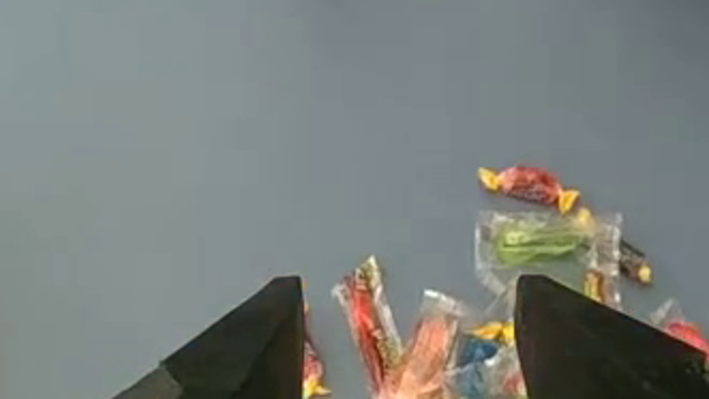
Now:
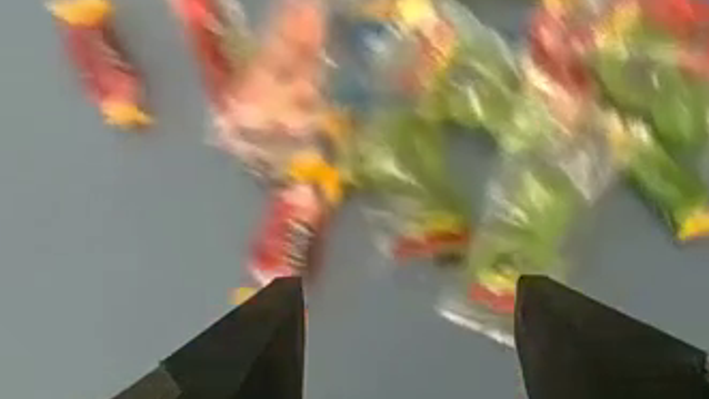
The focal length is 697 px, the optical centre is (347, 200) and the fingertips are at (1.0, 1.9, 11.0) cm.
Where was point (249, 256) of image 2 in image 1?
out of view
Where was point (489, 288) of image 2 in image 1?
out of view
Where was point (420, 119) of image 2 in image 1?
out of view
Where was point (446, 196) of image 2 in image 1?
out of view
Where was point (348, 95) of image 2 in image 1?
[466, 392]
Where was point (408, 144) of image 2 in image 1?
out of view
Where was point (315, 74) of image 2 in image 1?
[444, 375]
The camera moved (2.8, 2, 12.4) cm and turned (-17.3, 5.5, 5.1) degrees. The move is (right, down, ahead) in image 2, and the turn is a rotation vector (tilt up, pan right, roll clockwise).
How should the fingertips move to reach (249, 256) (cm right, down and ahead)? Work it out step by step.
Same point in image 1: out of view, so can't triangulate
Depth ≈ 22.4 cm
Right of the camera = (x − centre x) × depth ÷ focal length = (249 − 347) × 22.4 ÷ 697 = -3.1 cm
Down from the camera = (y − centre y) × depth ÷ focal length = (256 − 200) × 22.4 ÷ 697 = 1.8 cm
Offset = (right, down, depth) − fingertips = (-3.1, 1.8, 22.4) − (1.0, 1.9, 11.0) = (-4.1, -0.1, 11.4) cm
Between the fingers? no
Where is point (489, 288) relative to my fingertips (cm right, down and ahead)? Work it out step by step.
Same point in image 1: out of view, so can't triangulate
Depth ≈ 21.7 cm
Right of the camera = (x − centre x) × depth ÷ focal length = (489 − 347) × 21.7 ÷ 697 = 4.4 cm
Down from the camera = (y − centre y) × depth ÷ focal length = (288 − 200) × 21.7 ÷ 697 = 2.7 cm
Offset = (right, down, depth) − fingertips = (4.4, 2.7, 21.7) − (1.0, 1.9, 11.0) = (3.4, 0.8, 10.7) cm
Between the fingers? no
